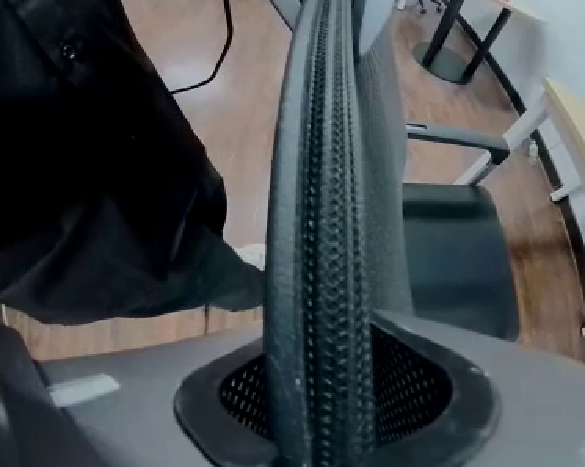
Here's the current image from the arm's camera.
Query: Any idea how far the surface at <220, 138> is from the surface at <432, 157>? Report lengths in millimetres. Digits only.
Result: 1235
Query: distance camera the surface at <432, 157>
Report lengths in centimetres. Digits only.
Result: 118.3
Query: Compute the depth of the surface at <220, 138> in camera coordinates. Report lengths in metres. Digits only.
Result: 1.256
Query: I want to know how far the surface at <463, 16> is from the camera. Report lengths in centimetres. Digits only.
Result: 157.4
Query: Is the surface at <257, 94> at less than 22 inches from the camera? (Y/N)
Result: N
